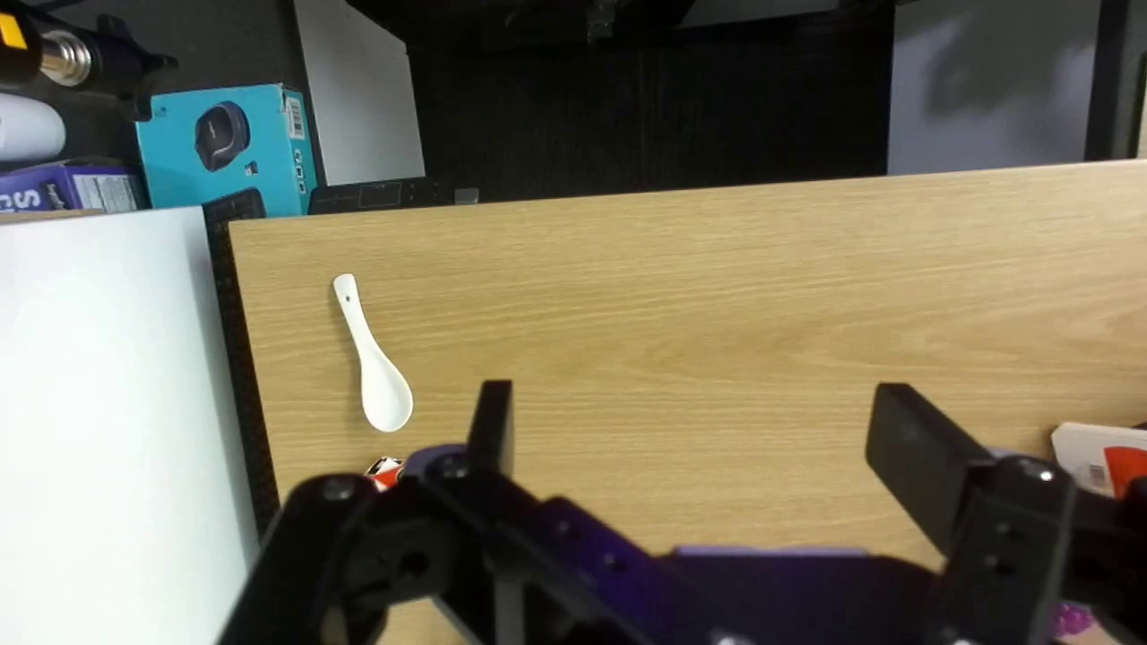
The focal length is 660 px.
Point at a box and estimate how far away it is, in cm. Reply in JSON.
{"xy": [225, 137], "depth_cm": 59.1}
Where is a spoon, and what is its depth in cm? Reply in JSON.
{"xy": [388, 399], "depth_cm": 53.9}
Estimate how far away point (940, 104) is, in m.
1.051
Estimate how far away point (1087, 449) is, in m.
0.555
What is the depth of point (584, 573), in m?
0.083
